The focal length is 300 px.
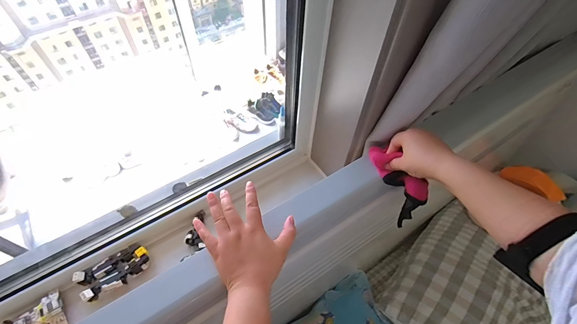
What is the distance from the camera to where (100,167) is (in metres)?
1.811

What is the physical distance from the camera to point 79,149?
1859 mm

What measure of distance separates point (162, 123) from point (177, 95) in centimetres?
29.4

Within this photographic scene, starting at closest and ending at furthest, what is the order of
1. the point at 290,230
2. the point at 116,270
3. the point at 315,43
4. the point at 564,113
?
the point at 290,230, the point at 315,43, the point at 116,270, the point at 564,113

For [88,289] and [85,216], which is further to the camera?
[85,216]

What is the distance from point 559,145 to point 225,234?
4.229 feet

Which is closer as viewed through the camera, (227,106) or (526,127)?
(526,127)

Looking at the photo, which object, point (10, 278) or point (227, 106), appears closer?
point (10, 278)

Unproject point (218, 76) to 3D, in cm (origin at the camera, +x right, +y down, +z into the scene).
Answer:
(-55.3, -67.3, 230.4)

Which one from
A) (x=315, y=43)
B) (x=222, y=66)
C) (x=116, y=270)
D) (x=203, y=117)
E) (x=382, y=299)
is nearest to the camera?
(x=315, y=43)

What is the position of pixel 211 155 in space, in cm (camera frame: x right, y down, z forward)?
(-51.9, -4.3, 196.7)

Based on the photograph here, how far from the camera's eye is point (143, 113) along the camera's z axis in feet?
6.836

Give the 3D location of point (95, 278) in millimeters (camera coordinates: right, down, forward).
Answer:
(-378, 228, 559)

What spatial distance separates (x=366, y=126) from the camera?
0.540m

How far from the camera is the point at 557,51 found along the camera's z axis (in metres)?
0.879

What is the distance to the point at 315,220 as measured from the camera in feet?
3.320

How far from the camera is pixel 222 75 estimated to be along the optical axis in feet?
7.554

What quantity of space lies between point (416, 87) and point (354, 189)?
0.569 m

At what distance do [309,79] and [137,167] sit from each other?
1.634m

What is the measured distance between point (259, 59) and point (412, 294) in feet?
6.601

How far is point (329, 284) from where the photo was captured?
0.831 meters

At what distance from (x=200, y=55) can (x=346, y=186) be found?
1829 mm

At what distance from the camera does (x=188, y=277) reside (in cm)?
56.8
